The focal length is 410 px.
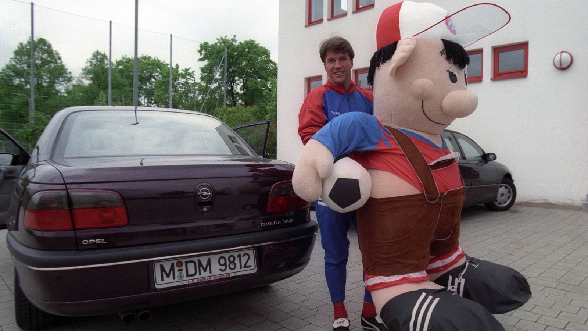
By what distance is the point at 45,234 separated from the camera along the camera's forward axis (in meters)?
2.07

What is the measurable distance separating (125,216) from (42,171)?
0.53m

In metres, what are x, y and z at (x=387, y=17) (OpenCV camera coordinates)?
(0.52, -0.82, 2.28)

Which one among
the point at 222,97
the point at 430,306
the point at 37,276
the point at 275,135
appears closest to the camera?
the point at 430,306

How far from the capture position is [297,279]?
12.8 feet

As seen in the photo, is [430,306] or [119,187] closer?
[430,306]

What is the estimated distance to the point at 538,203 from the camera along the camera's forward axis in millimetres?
8344

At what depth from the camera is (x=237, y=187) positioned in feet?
8.20

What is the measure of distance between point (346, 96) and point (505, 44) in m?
7.48

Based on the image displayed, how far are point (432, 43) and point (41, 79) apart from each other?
40.6 metres

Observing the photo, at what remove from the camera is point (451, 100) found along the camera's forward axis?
2.08 metres

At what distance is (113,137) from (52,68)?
40.6 meters

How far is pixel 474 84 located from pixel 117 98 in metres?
43.0

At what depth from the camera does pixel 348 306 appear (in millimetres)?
3188

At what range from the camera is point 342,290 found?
103 inches

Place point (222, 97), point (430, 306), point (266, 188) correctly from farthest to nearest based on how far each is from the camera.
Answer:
point (222, 97) → point (266, 188) → point (430, 306)

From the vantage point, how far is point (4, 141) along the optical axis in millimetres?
4137

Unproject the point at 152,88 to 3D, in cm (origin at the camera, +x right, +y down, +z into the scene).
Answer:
(-1967, -1077, 5725)

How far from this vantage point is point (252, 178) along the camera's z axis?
2.58 m

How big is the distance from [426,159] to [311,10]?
484 inches

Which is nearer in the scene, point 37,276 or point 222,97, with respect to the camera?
point 37,276

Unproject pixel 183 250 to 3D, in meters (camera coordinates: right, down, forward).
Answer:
(-0.60, 0.47, 2.25)

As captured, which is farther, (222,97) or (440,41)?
(222,97)
